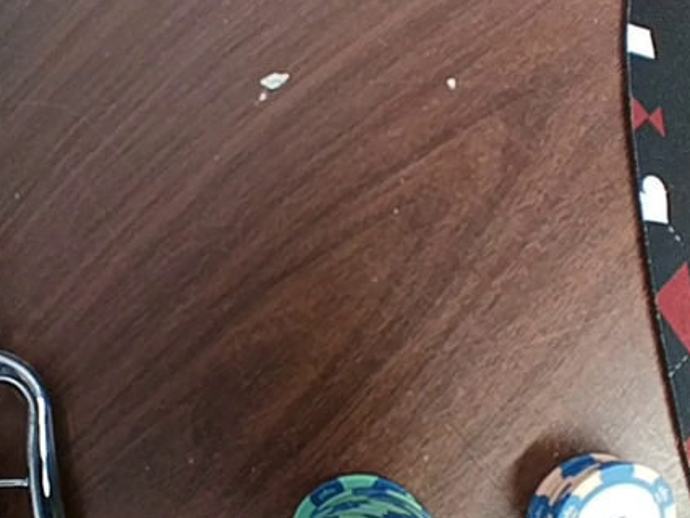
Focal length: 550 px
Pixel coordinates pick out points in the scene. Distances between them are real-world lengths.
The distance from pixel 370,258 to pixel 224,191 is 48 millimeters.
In this image, the depth of pixel 430,361 is roughly 150 millimeters.
From the viewpoint of this photo, pixel 407,159 is 159 millimeters away.
The distance between the lens and pixel 68,298 is 155 millimeters.
From the lens, pixel 242,509 is about 145 millimeters away.
From where the picture was taken, pixel 370,258 is about 155 millimeters away.
